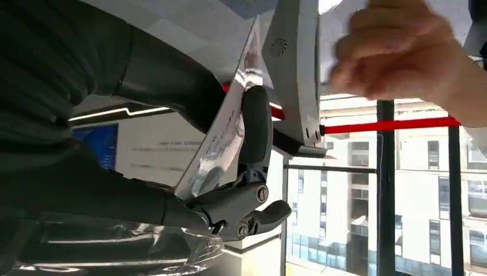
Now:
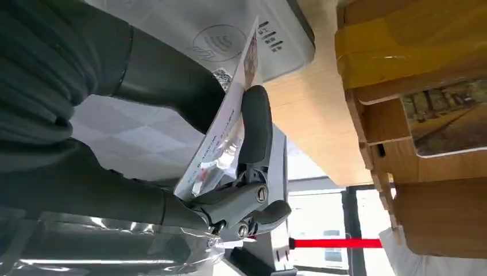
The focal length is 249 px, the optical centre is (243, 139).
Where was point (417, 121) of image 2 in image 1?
out of view
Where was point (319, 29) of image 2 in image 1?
out of view
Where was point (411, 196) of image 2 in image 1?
out of view
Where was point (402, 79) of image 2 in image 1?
out of view
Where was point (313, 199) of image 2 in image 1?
[346, 103]
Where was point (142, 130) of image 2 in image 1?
[161, 26]
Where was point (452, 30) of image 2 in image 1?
out of view
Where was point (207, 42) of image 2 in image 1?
out of view
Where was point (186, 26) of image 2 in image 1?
out of view
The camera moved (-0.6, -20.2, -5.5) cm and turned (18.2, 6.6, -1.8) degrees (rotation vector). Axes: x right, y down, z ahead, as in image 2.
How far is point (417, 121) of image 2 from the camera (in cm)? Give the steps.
Same point in image 1: out of view, so can't triangulate
Depth by eye ≈ 10.1 cm
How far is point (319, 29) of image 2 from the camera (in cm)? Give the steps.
Same point in image 1: out of view, so can't triangulate
Depth by eye ≈ 16.9 cm
